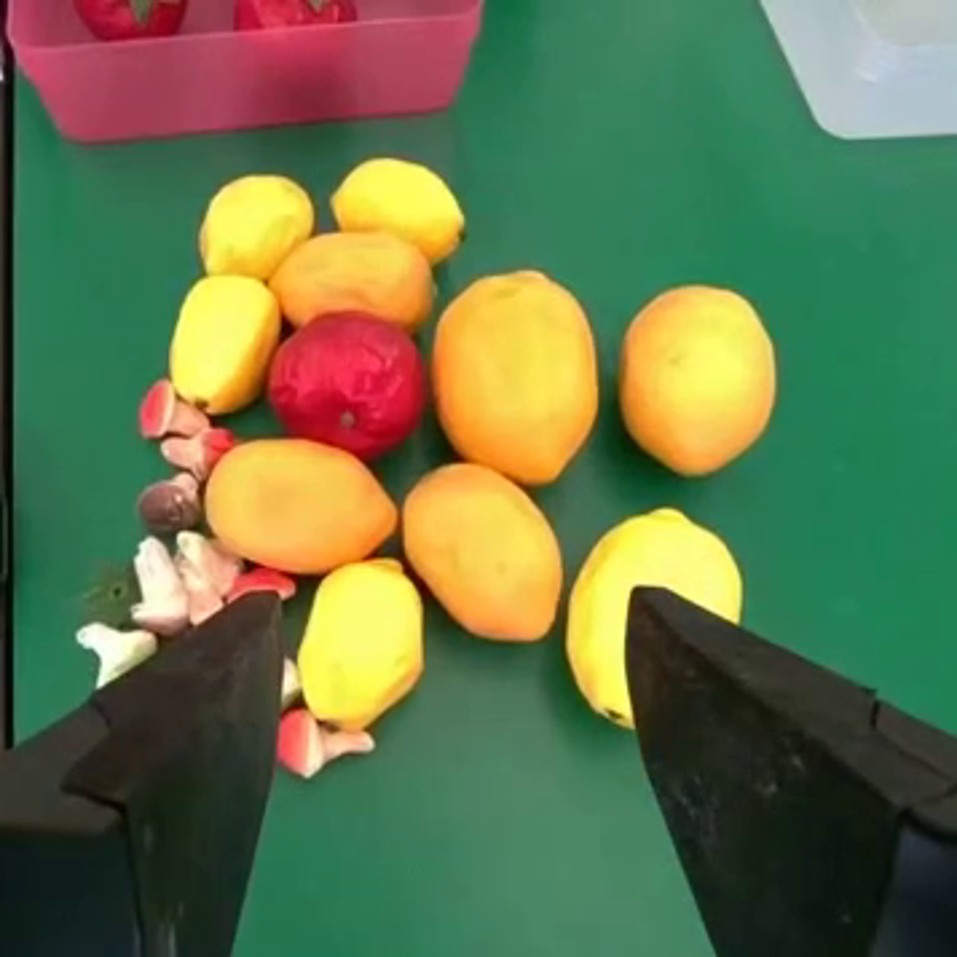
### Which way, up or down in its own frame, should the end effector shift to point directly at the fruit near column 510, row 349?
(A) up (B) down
(B)

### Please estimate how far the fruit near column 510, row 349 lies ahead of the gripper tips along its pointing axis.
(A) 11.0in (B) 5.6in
(A)

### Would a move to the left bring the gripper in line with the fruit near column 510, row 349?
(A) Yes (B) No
(B)

